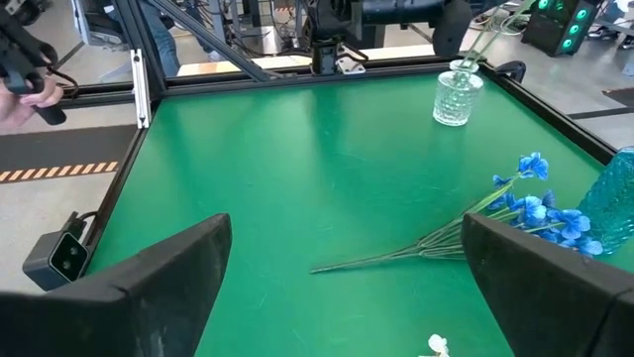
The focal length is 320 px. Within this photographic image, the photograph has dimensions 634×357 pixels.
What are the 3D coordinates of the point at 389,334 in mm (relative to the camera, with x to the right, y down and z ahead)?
(70, 153, 308)

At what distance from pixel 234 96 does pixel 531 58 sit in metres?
3.41

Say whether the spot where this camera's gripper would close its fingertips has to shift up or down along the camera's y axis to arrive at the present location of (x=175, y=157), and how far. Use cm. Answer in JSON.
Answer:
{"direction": "up", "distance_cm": 5.0}

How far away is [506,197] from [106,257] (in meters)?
0.49

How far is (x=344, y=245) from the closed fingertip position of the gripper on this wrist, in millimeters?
290

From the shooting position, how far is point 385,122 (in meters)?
0.60

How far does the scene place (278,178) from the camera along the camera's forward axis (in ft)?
1.60

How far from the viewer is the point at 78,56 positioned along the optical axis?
10.437 ft

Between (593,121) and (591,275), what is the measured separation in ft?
9.39

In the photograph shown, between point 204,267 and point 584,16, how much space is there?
13.100 feet

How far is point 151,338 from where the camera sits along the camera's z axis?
64 millimetres

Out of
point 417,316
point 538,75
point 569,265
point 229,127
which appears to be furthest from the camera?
point 538,75

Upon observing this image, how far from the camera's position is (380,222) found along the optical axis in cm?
41.6

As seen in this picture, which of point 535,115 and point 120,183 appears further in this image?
point 535,115

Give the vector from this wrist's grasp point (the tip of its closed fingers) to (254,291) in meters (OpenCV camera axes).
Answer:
(-0.079, 0.106, 0.238)

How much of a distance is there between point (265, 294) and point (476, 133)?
1.484 ft

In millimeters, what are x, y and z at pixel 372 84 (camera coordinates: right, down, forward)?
(125, -205, 721)

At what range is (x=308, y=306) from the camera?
0.33 metres

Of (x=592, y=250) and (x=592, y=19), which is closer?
(x=592, y=250)

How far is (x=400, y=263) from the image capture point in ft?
1.21

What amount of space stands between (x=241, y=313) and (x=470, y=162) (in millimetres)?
401

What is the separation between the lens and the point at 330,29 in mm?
633

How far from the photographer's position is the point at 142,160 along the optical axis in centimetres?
53.3

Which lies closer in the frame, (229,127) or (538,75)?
(229,127)

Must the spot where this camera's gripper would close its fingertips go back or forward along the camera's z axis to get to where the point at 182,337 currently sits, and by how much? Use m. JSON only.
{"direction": "back", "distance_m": 0.033}

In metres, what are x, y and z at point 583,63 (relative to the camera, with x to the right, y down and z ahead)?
(2.454, -1.028, 2.922)

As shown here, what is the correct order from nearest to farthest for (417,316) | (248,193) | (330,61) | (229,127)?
1. (417,316)
2. (248,193)
3. (229,127)
4. (330,61)
